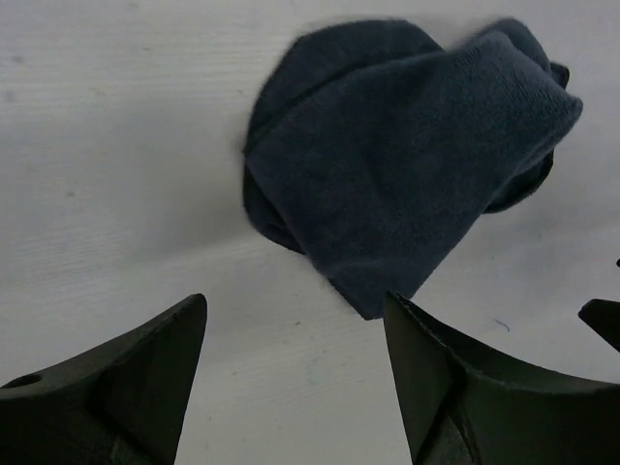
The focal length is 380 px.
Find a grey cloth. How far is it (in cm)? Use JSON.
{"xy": [388, 138], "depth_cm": 19.3}
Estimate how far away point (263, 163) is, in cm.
18.8
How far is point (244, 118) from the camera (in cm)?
19.4
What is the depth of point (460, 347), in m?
0.09
